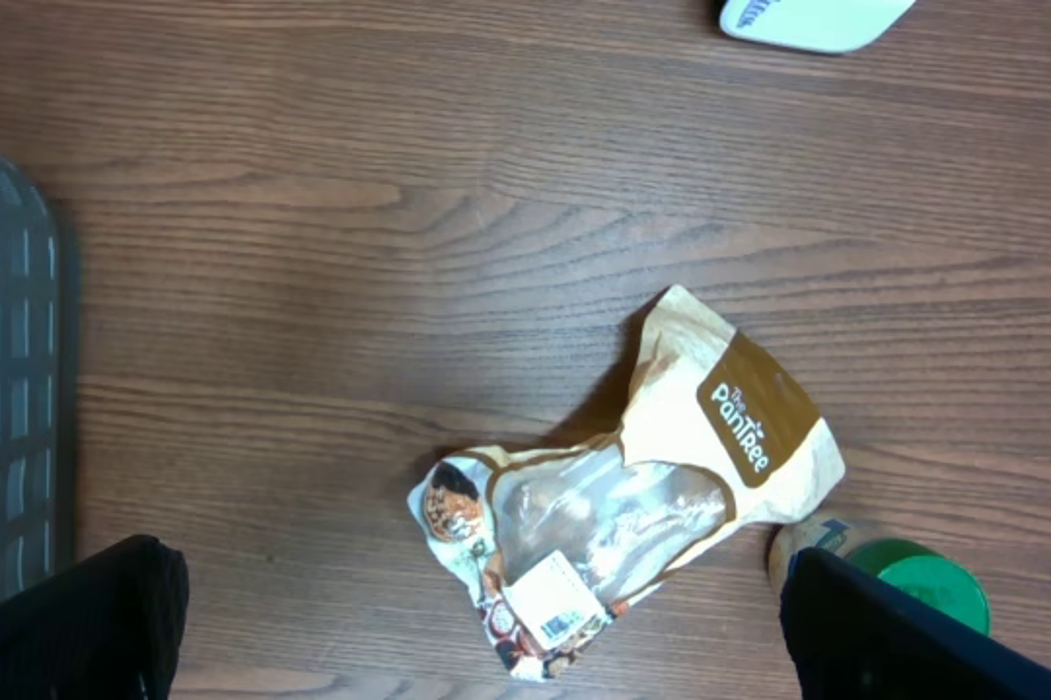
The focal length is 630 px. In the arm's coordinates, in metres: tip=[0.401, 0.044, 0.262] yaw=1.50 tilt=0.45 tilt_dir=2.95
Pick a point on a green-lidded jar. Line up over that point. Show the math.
Green-lidded jar: at (911, 566)
Where the gripper would land: (451, 405)
Gap right in the image ~ 0.216 m
Gap up in the image ~ -0.068 m
Image right, in the arm's axes = (cos(yaw), sin(yaw)) = (cos(1.50), sin(1.50)) = (0.071, 0.997)
Image up, in the arm's axes = (-sin(yaw), cos(yaw)) = (-0.997, 0.071)
Move = gap right * image right + gap up * image up = 0.216 * (0.071, 0.997) + (-0.068) * (-0.997, 0.071) = (0.083, 0.211) m
Target = tip + move = (0.401, 0.044) + (0.083, 0.211) = (0.484, 0.255) m
Length of the move = sqrt(0.083**2 + 0.211**2) = 0.227 m
Lined up before the move (within 0.02 m)? 0.227 >= 0.02, so no
